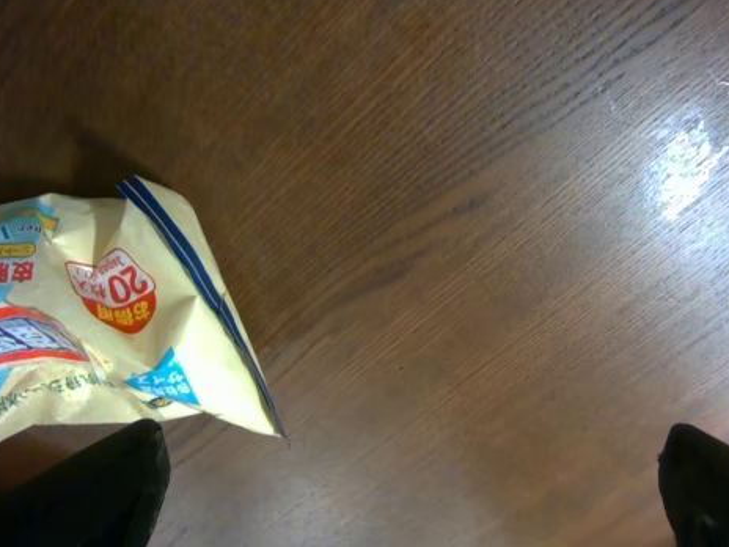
Distance the end effector must still advance to draw level with the yellow snack bag @ (79, 329)? Around 9.1 cm
Estimate how far the yellow snack bag @ (79, 329) sits to the left or right of the gripper tips. 12.6 cm left
